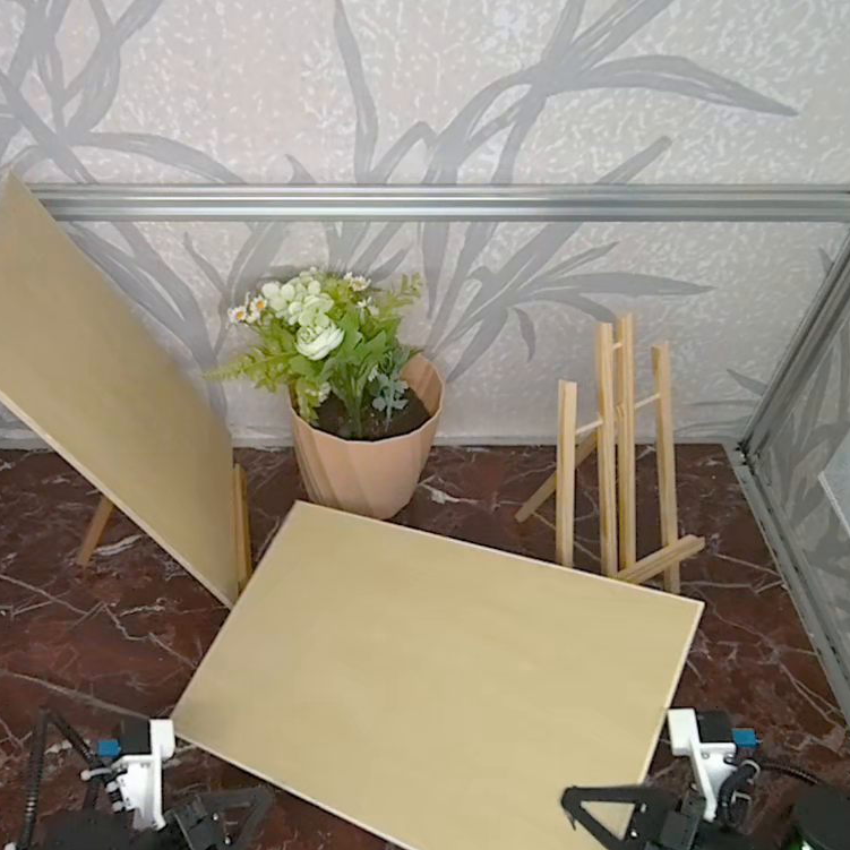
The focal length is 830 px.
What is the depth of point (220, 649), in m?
0.91
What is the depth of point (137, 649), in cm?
101.2
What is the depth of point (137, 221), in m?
1.01
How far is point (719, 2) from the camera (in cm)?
82.6
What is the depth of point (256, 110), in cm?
90.4
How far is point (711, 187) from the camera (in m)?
0.97
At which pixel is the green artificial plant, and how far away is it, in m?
(341, 343), 0.932 m
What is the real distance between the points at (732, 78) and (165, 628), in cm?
88.1
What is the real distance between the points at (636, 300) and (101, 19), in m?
0.72
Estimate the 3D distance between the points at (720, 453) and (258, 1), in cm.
87.8
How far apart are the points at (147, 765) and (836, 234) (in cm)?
99.7
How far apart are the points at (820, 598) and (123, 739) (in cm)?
93.2
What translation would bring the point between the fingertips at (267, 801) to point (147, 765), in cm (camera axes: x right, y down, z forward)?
-9.7, -4.6, -4.6
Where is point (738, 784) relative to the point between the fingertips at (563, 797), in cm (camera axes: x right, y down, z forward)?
12.4, -2.2, -3.8
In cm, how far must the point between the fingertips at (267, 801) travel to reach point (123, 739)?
14.3
